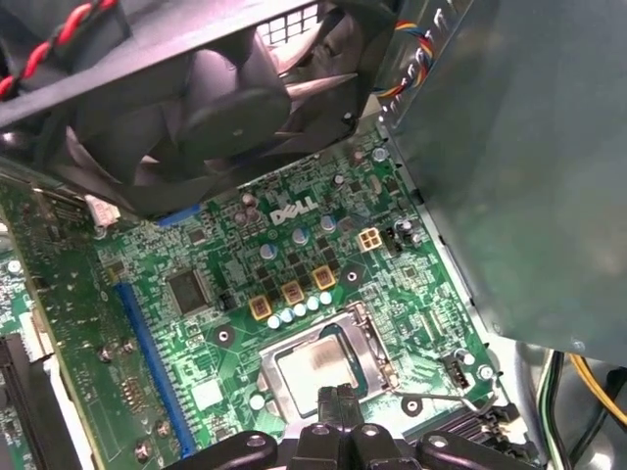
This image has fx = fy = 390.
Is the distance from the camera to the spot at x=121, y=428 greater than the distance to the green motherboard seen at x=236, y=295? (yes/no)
no

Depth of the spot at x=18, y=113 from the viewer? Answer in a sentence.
The range from the camera to the spot at x=18, y=113 is 6.9 centimetres.

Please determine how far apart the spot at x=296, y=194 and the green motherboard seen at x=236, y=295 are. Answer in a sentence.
In the real scene, the spot at x=296, y=194 and the green motherboard seen at x=236, y=295 are separated by 6.3 centimetres, point to point.

